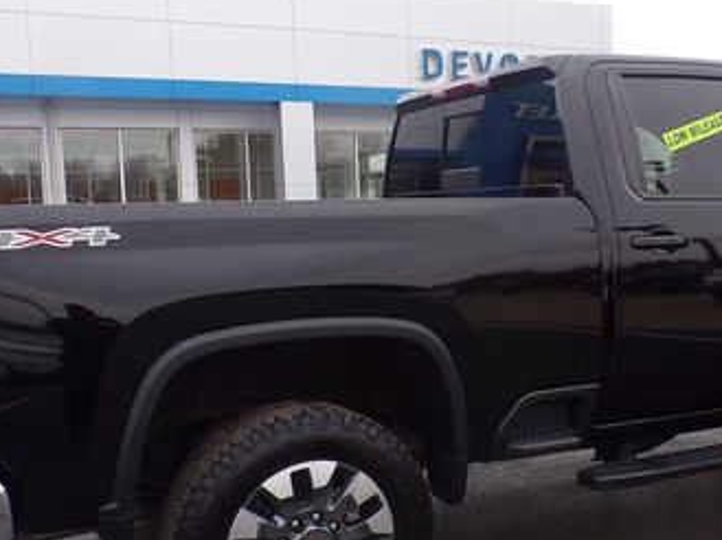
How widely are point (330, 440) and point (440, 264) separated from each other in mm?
671

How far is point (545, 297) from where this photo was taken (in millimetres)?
3241

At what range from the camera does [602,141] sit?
11.4 feet

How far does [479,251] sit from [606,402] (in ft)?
2.65

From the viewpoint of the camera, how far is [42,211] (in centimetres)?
284

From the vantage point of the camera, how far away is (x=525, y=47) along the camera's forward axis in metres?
22.0

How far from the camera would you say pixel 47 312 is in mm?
2780

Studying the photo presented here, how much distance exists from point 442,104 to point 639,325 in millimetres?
1537

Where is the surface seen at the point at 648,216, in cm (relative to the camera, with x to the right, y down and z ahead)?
(107, -20, 343)

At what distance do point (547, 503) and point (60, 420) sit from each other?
8.60 feet

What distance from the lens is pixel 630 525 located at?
4.22 meters

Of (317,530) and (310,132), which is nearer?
(317,530)

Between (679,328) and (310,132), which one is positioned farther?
(310,132)

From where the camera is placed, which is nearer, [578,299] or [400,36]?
[578,299]

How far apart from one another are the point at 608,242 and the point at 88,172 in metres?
18.4

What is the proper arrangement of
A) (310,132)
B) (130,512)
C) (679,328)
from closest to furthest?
(130,512)
(679,328)
(310,132)

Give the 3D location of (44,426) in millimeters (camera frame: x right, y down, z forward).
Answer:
(-890, 449, 2819)

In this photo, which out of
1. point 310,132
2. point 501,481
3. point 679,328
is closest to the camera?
point 679,328

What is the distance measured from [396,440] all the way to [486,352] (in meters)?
0.43

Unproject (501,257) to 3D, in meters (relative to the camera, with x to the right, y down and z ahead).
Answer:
(0.48, -0.04, 3.19)

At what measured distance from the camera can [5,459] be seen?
2.81m

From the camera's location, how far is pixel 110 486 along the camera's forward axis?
2908 millimetres

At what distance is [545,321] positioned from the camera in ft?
10.7
